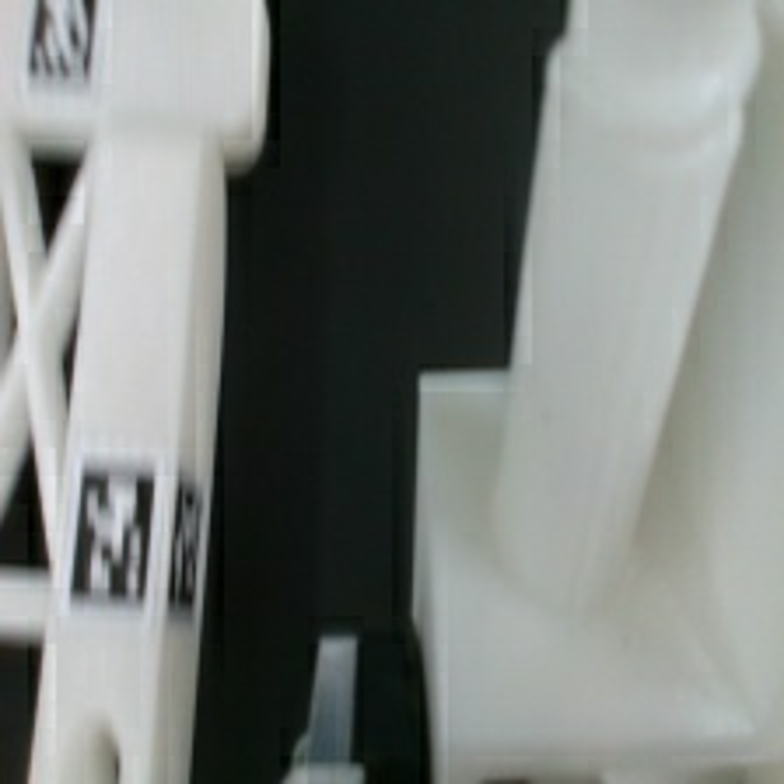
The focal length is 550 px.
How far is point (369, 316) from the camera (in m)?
0.185
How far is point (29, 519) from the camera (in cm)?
17.1
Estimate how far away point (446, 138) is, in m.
0.194
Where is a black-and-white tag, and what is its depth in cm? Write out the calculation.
Pixel: (57, 43)
Endpoints: (33, 43), (92, 43)
Span in pixels = 92 - 33 = 59 px
Actual span ~ 1.9 cm
Distance = focal length * actual span / span in pixels = 550 * 1.9 / 59 = 17.7 cm
